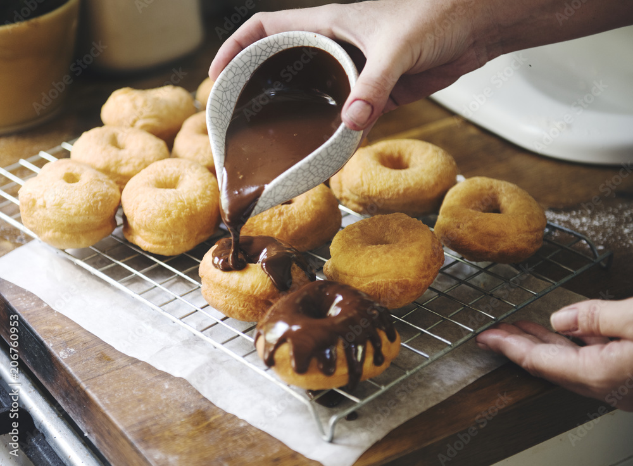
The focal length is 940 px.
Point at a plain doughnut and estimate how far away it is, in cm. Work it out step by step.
Position in the image: (395, 178)
Edges: (330, 186), (456, 171)
Apparent size = √((456 − 330)² + (186 − 171)²) = 127 px
Actual size ≈ 8.5 cm
Distance = focal length × actual size / apparent size = 940 × 8.5 / 127 = 62.9 cm
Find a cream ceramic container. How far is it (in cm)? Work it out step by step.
Position in the image: (230, 97)
Edges: (258, 41), (301, 193)
Apparent size = √((301 − 258)² + (193 − 41)²) = 158 px
Actual size ≈ 8.7 cm
Distance = focal length × actual size / apparent size = 940 × 8.7 / 158 = 51.8 cm
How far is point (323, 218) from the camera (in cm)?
59.9
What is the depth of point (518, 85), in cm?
78.2
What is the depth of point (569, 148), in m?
0.718
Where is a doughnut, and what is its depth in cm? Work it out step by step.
Position in the image: (327, 337)
Edges: (255, 337), (399, 338)
Apparent size = √((399 − 255)² + (338 − 337)²) = 144 px
Actual size ≈ 7.3 cm
Distance = focal length × actual size / apparent size = 940 × 7.3 / 144 = 47.7 cm
